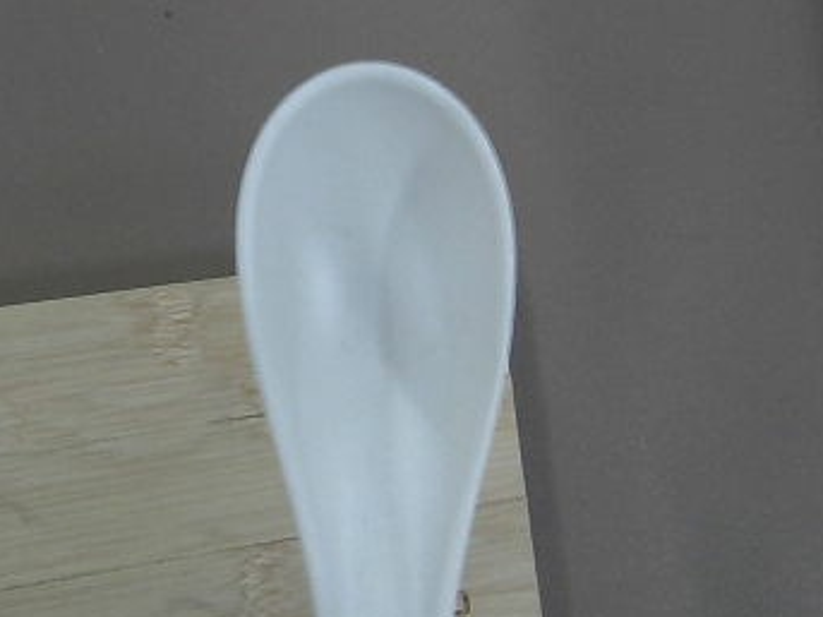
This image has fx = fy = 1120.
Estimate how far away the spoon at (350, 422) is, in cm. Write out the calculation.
Physical size ≈ 3.3 cm
Opposite edges: (269, 422), (493, 422)
Apparent size = 493 - 269 = 224 px
Depth = focal length × physical size / apparent size = 1120 × 3.3 / 224 = 16.5 cm
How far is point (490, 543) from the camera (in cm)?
28.1
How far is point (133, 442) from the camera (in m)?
0.265
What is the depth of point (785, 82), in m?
0.325
